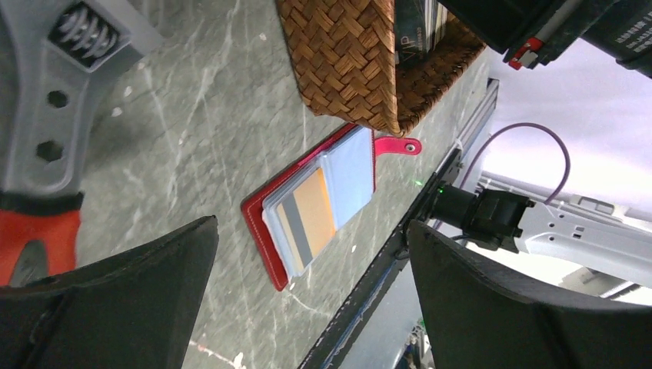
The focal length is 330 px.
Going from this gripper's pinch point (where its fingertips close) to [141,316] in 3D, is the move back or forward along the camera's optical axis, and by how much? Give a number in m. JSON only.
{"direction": "back", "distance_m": 0.060}

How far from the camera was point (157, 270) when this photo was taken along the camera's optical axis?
97 millimetres

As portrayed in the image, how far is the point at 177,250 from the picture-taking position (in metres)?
0.11

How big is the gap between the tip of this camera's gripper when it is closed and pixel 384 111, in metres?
0.09

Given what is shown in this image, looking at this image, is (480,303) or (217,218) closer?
(480,303)

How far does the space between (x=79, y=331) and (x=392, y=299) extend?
0.60 metres

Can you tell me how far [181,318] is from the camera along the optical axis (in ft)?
0.37

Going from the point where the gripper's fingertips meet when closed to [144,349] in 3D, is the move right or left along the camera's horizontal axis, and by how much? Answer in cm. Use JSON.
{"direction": "left", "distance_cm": 4.4}

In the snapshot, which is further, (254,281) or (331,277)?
(331,277)

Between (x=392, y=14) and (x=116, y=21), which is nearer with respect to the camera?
(x=116, y=21)

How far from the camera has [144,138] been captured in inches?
6.54

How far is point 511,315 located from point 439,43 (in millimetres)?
267

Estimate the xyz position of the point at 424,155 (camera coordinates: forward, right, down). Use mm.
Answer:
(482, 144, -45)

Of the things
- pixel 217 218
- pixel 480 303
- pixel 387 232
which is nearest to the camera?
pixel 480 303

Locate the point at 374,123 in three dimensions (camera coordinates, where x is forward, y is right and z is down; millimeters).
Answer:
(212, 32, -40)

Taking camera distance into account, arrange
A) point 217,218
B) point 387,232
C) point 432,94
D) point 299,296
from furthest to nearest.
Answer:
point 387,232, point 299,296, point 432,94, point 217,218

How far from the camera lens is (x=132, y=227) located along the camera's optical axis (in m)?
0.18

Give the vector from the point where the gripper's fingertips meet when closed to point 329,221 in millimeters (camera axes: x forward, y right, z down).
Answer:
(163, 10, 15)

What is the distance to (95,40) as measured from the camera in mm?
126

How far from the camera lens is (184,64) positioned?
0.554 feet

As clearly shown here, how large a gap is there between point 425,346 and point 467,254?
1034 millimetres

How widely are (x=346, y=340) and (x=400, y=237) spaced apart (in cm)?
17.4

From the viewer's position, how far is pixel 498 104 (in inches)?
27.44

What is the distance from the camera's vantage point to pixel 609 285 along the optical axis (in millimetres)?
690

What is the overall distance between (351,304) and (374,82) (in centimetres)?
35.3

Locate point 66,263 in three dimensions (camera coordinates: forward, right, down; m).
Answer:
(0.144, -0.114, 0.034)

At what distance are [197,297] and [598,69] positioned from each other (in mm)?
683
